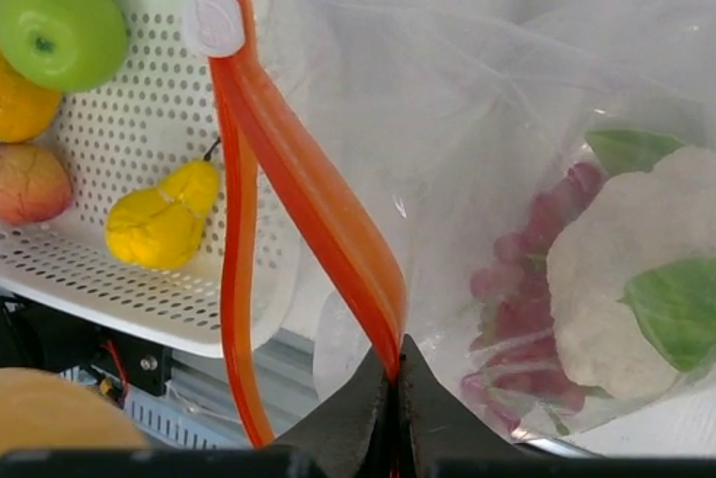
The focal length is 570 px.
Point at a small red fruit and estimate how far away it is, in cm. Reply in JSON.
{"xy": [24, 185], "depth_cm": 43.5}
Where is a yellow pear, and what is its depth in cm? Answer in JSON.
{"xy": [163, 216], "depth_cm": 38.8}
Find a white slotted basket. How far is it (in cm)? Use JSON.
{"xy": [143, 145], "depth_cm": 43.4}
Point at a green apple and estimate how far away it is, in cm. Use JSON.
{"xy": [58, 28], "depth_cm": 36.5}
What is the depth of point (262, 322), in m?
0.339
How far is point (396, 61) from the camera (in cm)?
34.0
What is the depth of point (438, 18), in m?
0.329
